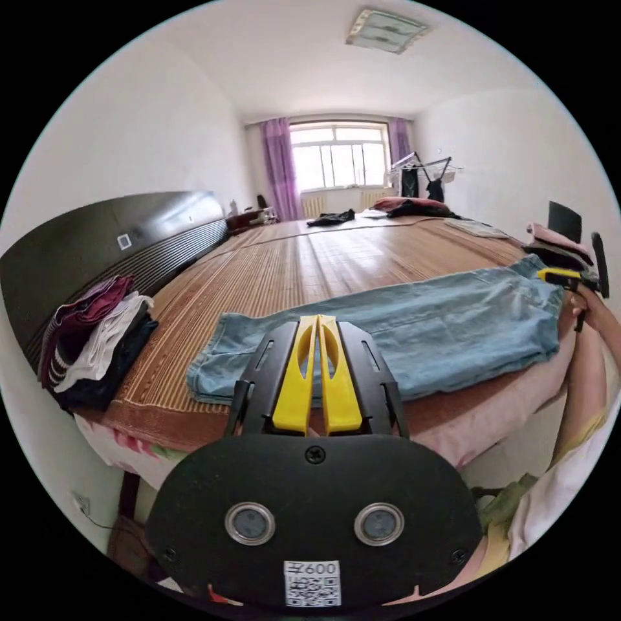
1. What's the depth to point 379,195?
About 4.064 m
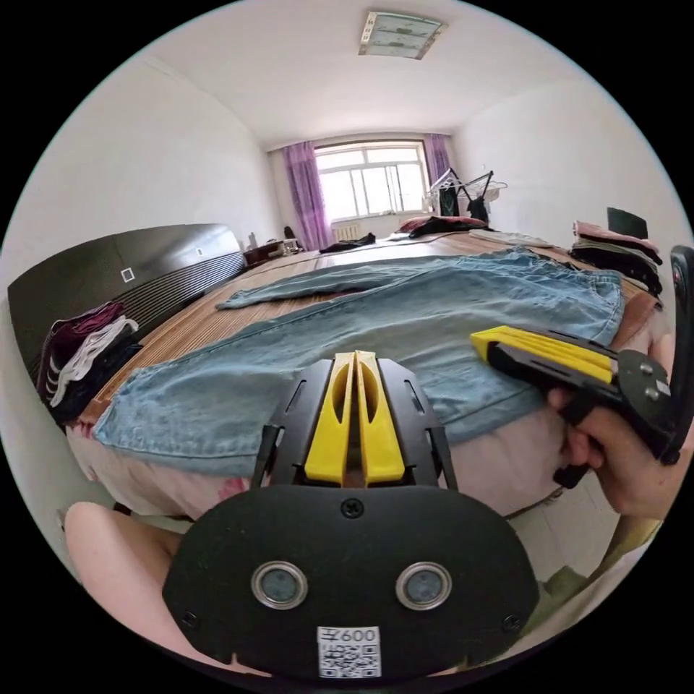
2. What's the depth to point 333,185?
About 3.791 m
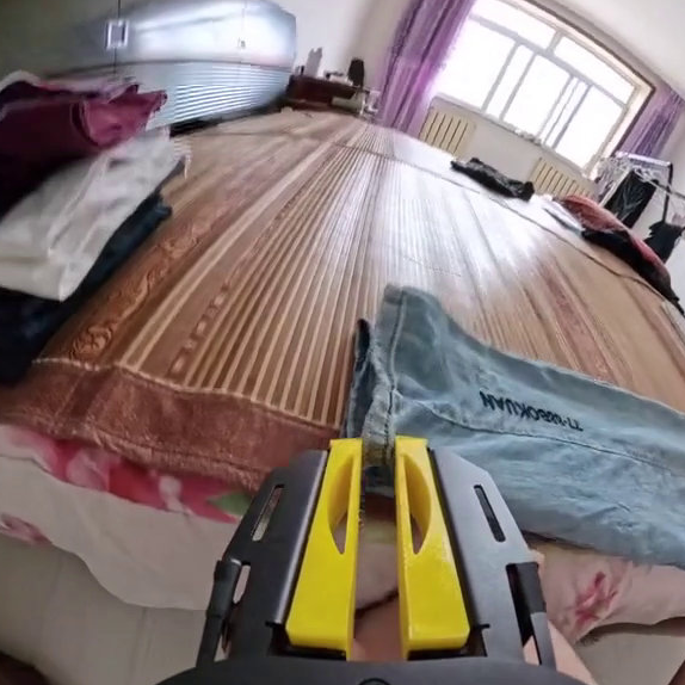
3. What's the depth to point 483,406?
About 0.372 m
